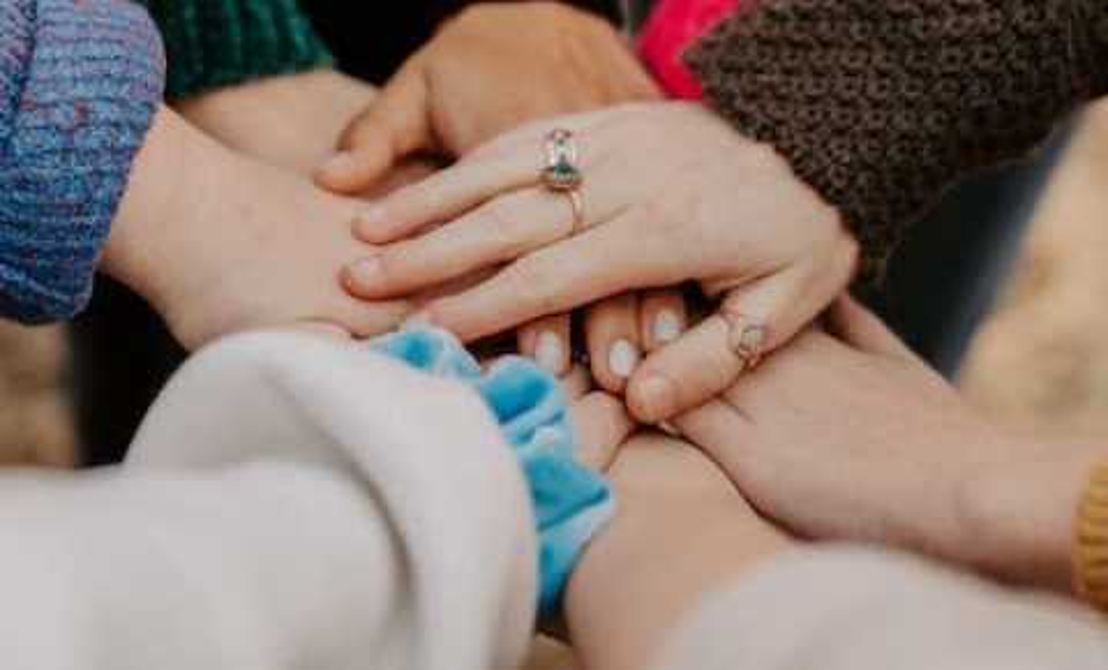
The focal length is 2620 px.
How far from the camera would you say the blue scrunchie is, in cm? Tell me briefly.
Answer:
That's 80.8 centimetres.
